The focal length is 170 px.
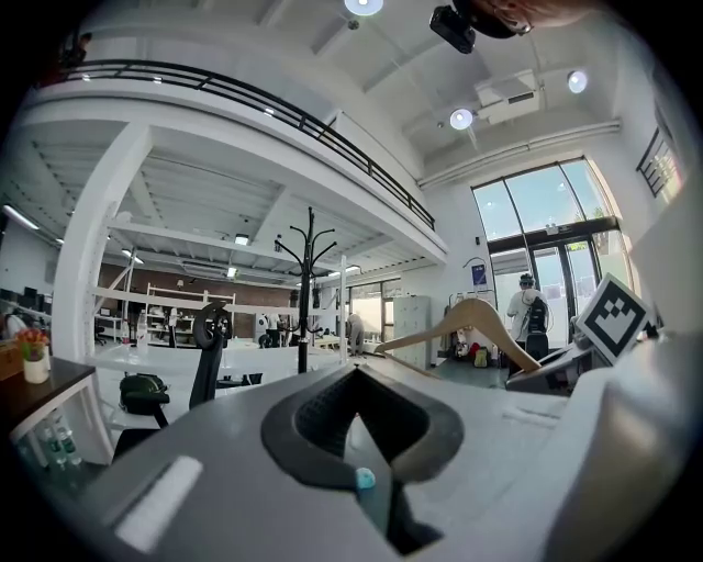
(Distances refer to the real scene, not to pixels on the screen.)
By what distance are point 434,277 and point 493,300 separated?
1.494m

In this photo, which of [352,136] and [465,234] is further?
[465,234]

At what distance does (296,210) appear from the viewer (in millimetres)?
2220

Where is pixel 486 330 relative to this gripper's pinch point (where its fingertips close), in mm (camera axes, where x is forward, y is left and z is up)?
(99, -195, -25)

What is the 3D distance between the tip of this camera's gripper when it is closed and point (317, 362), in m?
1.318

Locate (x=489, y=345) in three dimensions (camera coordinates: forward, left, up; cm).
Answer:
(278.3, -285.4, -137.2)

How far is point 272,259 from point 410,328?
3.613 m

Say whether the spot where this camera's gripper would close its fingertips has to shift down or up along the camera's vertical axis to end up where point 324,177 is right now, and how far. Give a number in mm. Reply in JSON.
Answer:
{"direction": "up", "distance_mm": 1079}

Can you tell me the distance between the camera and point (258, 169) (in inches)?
46.16

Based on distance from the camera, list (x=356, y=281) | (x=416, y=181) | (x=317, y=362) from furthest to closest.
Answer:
(x=356, y=281) > (x=416, y=181) > (x=317, y=362)

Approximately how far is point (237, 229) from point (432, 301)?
4505 mm

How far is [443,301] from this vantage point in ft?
12.198

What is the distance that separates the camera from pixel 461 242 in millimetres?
3552

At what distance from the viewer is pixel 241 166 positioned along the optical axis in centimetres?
109.9

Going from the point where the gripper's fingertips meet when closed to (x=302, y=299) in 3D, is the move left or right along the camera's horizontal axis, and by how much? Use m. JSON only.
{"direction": "left", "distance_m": 0.285}

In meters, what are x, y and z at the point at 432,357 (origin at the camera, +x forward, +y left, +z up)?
(3.673, -1.948, -1.918)

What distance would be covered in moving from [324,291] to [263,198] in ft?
14.056

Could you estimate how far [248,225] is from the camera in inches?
97.60

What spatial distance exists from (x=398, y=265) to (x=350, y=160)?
10.276 feet

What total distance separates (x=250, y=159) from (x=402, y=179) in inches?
138.75

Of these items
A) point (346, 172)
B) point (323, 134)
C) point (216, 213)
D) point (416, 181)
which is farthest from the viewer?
point (416, 181)

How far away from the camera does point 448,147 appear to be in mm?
3544

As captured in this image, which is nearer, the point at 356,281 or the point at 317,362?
the point at 317,362

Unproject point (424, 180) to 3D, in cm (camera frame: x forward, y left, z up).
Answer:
(385.5, -189.9, 268.1)

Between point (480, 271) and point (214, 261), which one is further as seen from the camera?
point (480, 271)

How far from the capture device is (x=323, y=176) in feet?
4.822

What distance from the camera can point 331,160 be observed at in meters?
1.431
